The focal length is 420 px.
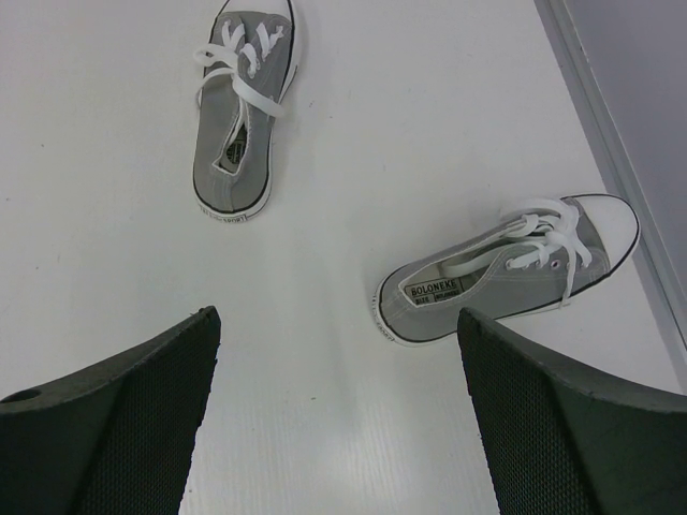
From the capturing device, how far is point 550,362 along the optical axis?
9.3 cm

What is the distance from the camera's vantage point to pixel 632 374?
1.190 ft

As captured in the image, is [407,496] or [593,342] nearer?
[407,496]

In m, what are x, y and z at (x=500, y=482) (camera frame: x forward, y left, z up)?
(0.109, -0.042, -0.059)

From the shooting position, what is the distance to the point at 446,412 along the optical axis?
13.22 inches

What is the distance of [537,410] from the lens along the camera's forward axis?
88mm

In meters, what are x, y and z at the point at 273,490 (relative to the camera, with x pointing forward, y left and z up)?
(0.306, 0.050, -0.171)

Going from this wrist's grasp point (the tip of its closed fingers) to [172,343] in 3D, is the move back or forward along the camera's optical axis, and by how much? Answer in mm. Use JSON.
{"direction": "back", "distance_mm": 40}

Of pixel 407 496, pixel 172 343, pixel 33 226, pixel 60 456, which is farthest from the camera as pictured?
pixel 33 226

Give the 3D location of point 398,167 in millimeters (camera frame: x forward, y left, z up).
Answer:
(403, -55, 87)

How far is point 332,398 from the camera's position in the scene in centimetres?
33.0

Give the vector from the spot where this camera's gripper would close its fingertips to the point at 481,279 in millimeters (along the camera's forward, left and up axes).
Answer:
(158, -105, 6)

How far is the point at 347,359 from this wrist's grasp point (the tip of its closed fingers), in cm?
20.1

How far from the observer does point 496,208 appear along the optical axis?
15.74 inches

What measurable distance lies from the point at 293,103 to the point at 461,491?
373 millimetres

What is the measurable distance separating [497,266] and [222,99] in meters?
0.26

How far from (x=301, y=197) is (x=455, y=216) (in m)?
0.14

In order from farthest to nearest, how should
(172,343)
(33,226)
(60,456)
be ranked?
(33,226)
(172,343)
(60,456)

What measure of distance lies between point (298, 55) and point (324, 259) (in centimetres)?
21.2

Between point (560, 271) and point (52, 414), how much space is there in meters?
0.35

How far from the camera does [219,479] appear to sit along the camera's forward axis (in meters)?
0.30

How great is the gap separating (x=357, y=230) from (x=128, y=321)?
0.20 m

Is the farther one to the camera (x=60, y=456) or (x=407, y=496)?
(x=407, y=496)

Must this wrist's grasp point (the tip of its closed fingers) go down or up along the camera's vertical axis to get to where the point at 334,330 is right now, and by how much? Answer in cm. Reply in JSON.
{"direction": "down", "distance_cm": 3.9}

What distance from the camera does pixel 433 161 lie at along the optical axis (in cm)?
40.9

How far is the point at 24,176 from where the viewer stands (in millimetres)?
363

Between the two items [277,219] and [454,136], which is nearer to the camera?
[277,219]
